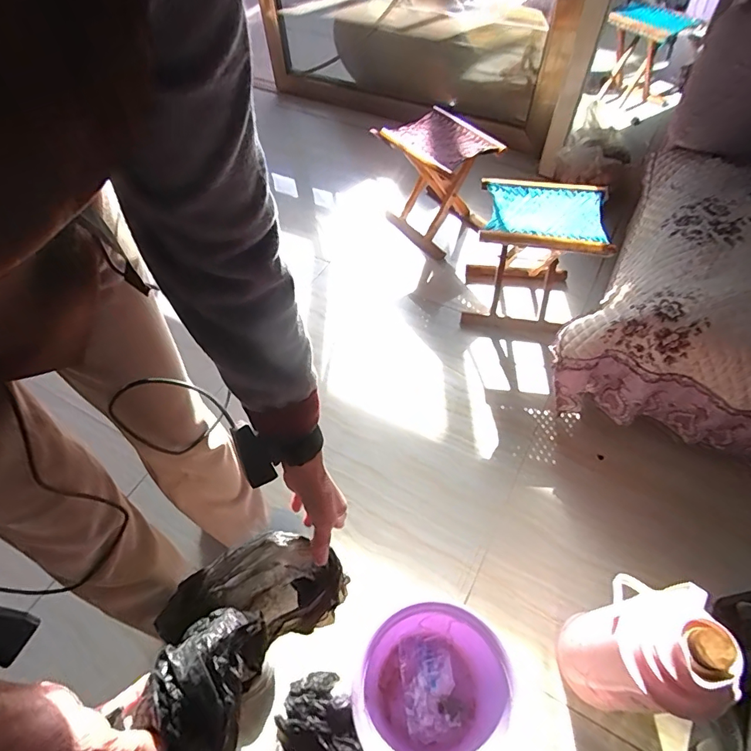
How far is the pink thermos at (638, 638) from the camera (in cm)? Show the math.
Edge pixels: (555, 657), (744, 658)
Real size across the view ≈ 30.4 cm
Apparent size = √((744 - 555)² + (658 - 657)²) = 189 px
Focal length ≈ 450 px
Depth = focal length × real size / apparent size = 450 × 30.4 / 189 = 72.4 cm
